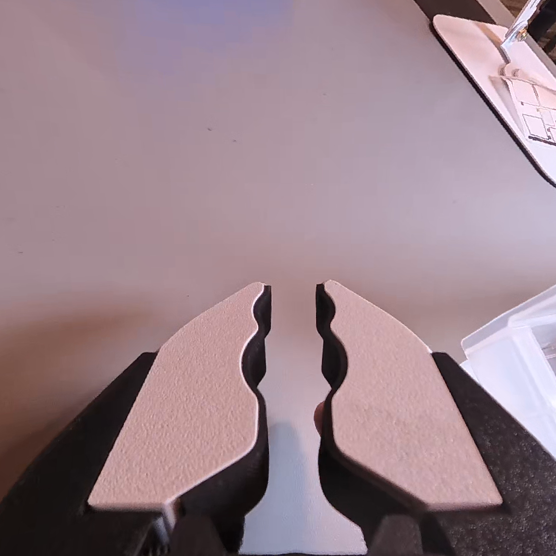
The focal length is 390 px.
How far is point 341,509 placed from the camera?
0.072 m

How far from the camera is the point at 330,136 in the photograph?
26.1cm

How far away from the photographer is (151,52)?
0.785 ft

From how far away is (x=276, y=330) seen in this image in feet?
0.577

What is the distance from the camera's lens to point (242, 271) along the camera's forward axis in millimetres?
186

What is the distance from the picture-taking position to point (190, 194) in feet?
0.650

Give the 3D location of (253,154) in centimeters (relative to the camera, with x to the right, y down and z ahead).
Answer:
(-1.3, -6.7, 22.8)

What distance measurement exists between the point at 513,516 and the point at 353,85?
30.2 centimetres

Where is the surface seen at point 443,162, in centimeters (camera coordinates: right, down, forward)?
(12.2, -8.2, 29.4)

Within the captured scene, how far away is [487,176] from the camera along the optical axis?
0.309 m

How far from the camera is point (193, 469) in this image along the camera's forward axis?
0.217 feet

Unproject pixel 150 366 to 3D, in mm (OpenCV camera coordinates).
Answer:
(-29, 21, 91)

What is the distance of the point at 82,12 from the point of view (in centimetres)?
23.5
